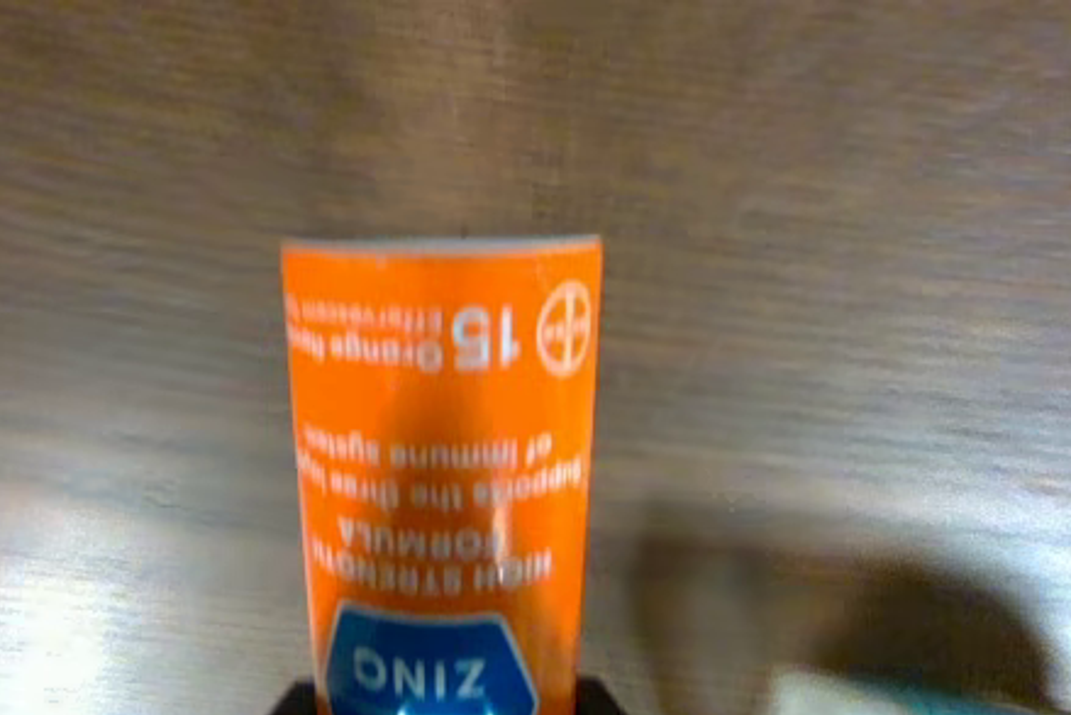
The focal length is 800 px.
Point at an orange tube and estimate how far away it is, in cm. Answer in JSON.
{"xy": [440, 328], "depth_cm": 6.1}
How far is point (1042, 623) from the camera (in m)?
0.117
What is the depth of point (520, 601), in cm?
6.9
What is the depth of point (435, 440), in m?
0.064
